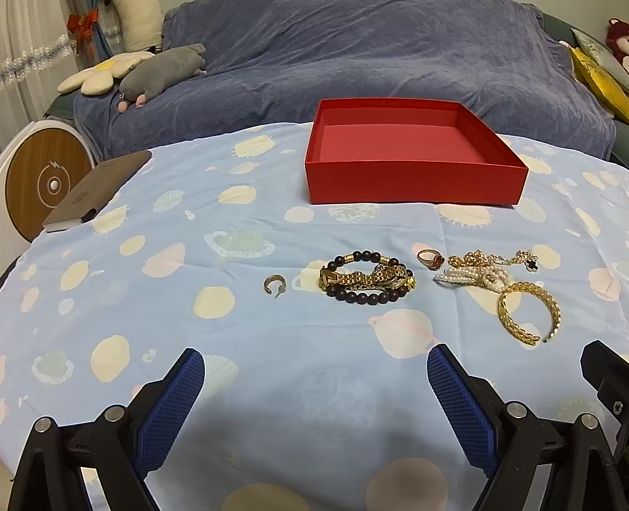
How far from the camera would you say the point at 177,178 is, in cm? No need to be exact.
39 cm
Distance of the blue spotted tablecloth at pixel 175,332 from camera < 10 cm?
No
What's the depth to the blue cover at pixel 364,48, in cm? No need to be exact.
98 cm
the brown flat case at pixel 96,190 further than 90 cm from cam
No
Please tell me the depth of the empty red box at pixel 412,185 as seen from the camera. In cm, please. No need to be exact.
28 cm
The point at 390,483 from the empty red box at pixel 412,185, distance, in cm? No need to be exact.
26 cm
